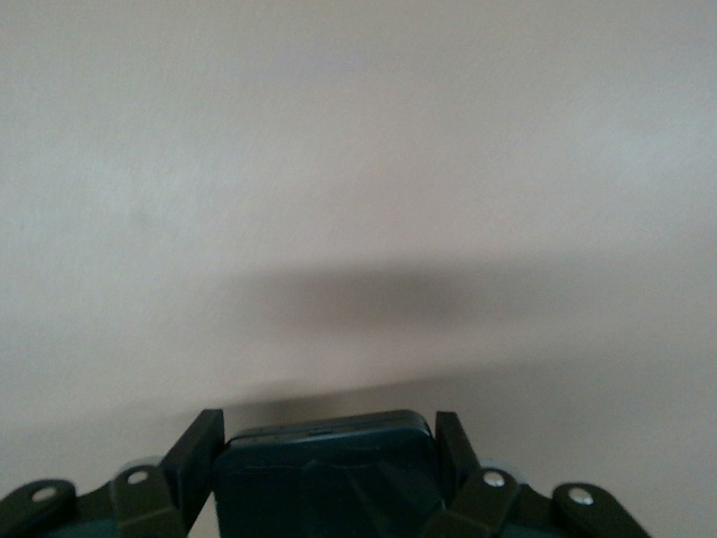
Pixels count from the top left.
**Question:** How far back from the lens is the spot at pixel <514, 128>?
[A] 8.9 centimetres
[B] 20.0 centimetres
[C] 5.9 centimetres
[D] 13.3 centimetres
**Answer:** B

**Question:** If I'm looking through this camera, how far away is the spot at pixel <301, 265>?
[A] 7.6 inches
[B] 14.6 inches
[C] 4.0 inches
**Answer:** A

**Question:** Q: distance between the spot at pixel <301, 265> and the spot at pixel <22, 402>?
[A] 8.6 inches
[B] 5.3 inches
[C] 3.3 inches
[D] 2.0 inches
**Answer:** B

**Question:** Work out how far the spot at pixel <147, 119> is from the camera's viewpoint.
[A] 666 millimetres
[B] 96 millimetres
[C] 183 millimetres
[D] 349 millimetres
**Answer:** C

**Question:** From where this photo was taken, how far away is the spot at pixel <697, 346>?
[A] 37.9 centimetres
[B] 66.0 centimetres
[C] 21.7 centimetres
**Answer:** C

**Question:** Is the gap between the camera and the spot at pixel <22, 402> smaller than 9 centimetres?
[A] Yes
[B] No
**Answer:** B

